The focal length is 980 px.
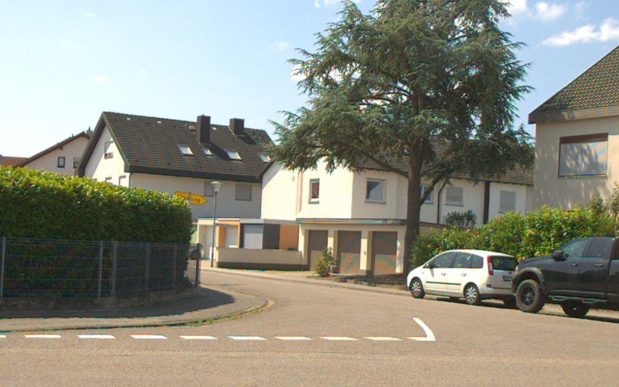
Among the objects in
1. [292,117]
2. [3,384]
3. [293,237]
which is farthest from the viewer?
[293,237]

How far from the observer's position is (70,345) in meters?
12.4

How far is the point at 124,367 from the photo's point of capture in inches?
402

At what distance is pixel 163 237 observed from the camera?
22946 mm

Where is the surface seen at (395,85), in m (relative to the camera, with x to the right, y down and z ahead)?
(4.13, -4.95, 47.64)

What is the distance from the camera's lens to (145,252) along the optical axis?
71.0ft

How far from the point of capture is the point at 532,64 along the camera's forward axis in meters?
41.4

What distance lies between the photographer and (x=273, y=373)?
10.3 metres

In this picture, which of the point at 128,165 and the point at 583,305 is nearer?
the point at 583,305

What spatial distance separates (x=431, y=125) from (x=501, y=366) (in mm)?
26104

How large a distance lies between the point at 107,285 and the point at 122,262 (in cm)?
76

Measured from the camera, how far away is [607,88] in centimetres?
3888

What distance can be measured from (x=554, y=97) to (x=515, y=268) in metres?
15.8

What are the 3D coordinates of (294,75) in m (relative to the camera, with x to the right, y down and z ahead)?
(-0.67, -4.99, 43.86)

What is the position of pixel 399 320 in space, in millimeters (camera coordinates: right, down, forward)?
(1769, 2397, 19366)

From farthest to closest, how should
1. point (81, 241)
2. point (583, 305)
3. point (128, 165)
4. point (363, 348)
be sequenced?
point (128, 165), point (583, 305), point (81, 241), point (363, 348)

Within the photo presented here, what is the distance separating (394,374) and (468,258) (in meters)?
20.4

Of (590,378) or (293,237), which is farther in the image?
(293,237)

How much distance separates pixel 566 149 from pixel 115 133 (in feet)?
151

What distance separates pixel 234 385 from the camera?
30.1 ft

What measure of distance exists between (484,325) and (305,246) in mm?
34582

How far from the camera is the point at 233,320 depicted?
61.6 feet

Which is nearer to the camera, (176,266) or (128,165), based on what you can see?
(176,266)
